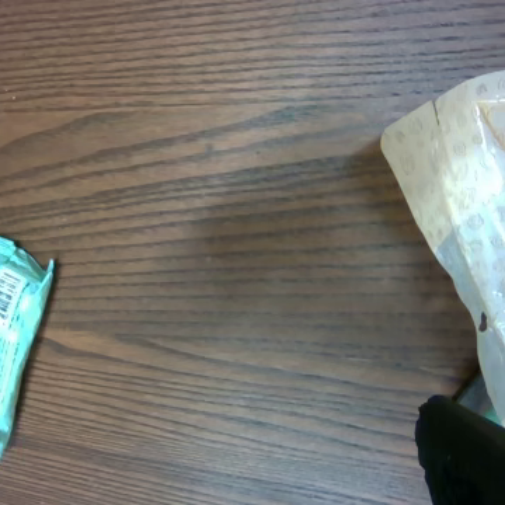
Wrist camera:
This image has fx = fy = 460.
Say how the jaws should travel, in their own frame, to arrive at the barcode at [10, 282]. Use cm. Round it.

Left: 11 cm, down: 5 cm, forward: 15 cm.

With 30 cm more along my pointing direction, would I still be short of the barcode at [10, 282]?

No.

